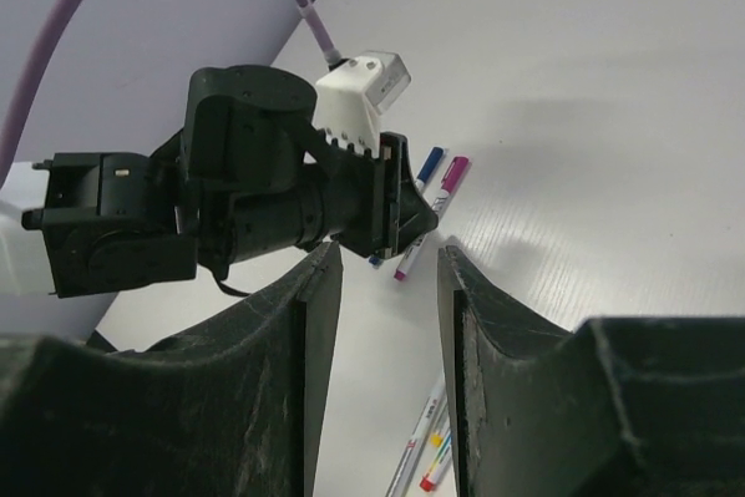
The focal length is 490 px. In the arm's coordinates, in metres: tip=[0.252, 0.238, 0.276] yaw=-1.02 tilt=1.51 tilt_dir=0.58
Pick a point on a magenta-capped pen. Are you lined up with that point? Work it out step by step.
Magenta-capped pen: pixel (452, 178)
Spot straight below the gripper: (586, 412)
Gap right in the picture: about -0.084 m
Gap up in the picture: about 0.226 m
Picture right, in the arm's axes = (cos(yaw), sin(yaw)) = (cos(-1.02), sin(-1.02)) = (0.523, -0.852)
Picture up, in the arm's axes = (-sin(yaw), cos(yaw)) = (0.852, 0.523)
Move = gap right * picture right + gap up * picture up = -0.084 * (0.523, -0.852) + 0.226 * (0.852, 0.523) = (0.149, 0.190) m
New position = tip + move = (0.252, 0.238) + (0.149, 0.190) = (0.401, 0.428) m
Distance to move = sqrt(0.149^2 + 0.190^2) = 0.241 m
Lined up (within 0.02 m)? 0.241 >= 0.02, so no
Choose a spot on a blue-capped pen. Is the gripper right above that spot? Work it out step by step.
Blue-capped pen: pixel (432, 161)
Spot straight below the gripper: (586, 412)
Gap right in the picture: about -0.105 m
Gap up in the picture: about 0.256 m
Picture right, in the arm's axes = (cos(yaw), sin(yaw)) = (cos(-1.02), sin(-1.02)) = (0.523, -0.852)
Picture up, in the arm's axes = (-sin(yaw), cos(yaw)) = (0.852, 0.523)
Move = gap right * picture right + gap up * picture up = -0.105 * (0.523, -0.852) + 0.256 * (0.852, 0.523) = (0.163, 0.223) m
New position = tip + move = (0.252, 0.238) + (0.163, 0.223) = (0.415, 0.461) m
Distance to move = sqrt(0.163^2 + 0.223^2) = 0.276 m
Lined up (within 0.02 m)? 0.276 >= 0.02, so no
